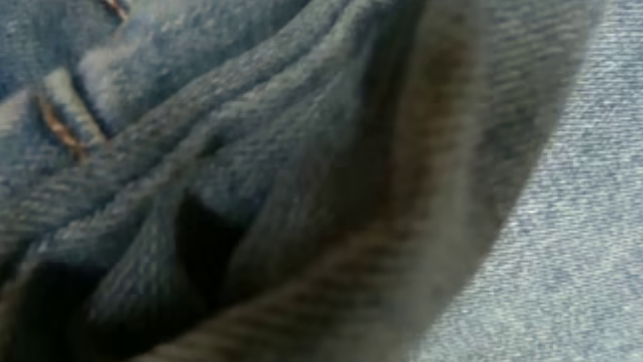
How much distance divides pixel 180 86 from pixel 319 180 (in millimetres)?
24

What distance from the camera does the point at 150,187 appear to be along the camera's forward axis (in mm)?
92

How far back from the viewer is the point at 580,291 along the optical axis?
0.394ft

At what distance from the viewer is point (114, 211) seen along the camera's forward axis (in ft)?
0.299

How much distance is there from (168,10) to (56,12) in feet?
0.046

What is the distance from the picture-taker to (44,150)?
0.088 m

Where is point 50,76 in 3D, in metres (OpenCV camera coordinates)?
(-0.035, -0.013, 0.087)

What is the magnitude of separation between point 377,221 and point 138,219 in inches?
1.35

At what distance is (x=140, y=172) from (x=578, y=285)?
82 millimetres

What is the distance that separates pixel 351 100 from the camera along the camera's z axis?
0.098 m

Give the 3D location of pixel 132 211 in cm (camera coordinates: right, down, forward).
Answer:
(-2.6, 0.4, 9.2)

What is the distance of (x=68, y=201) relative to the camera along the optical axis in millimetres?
89

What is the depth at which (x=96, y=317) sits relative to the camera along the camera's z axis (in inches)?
3.64

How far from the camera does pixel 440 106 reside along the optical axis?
99 millimetres

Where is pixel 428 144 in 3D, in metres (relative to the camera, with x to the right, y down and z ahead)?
(0.017, -0.006, 0.098)

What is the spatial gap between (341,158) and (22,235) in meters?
0.045

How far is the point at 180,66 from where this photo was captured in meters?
0.091
